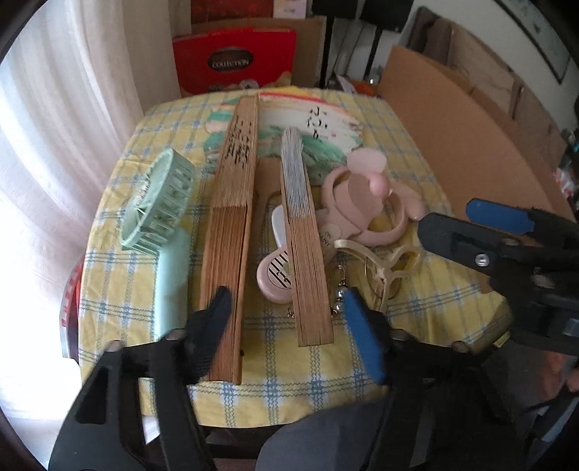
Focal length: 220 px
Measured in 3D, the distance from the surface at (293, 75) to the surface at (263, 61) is 15 cm.
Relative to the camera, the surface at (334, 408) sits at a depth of 11 cm.
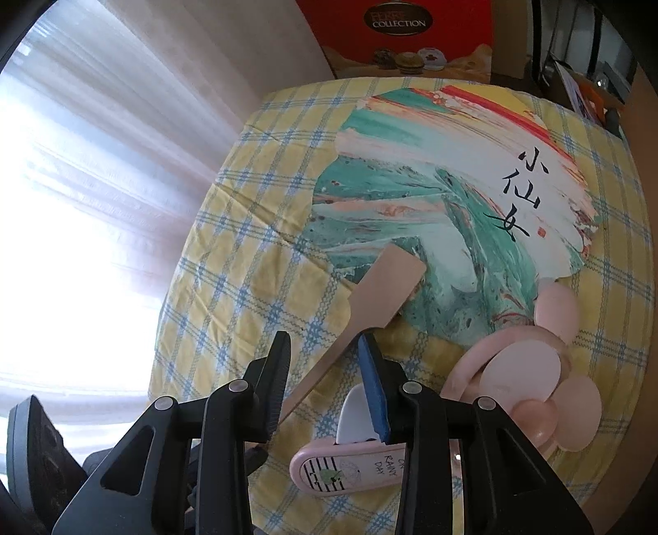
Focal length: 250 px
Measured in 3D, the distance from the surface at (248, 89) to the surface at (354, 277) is 25 cm.
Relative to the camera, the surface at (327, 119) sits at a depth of 19 cm.
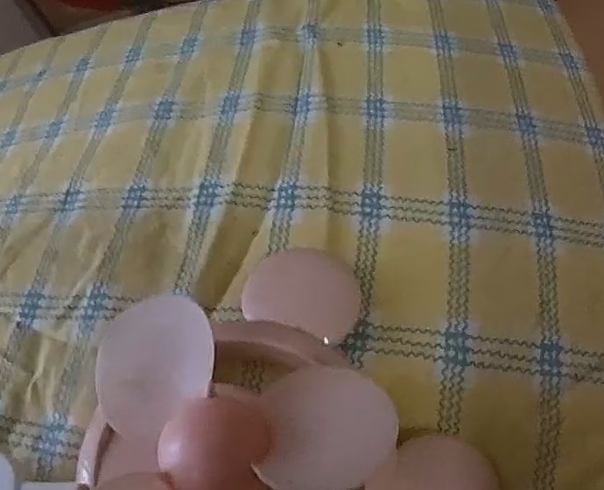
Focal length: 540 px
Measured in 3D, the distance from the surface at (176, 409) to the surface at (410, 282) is 8 cm.
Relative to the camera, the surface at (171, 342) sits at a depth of 12 cm.
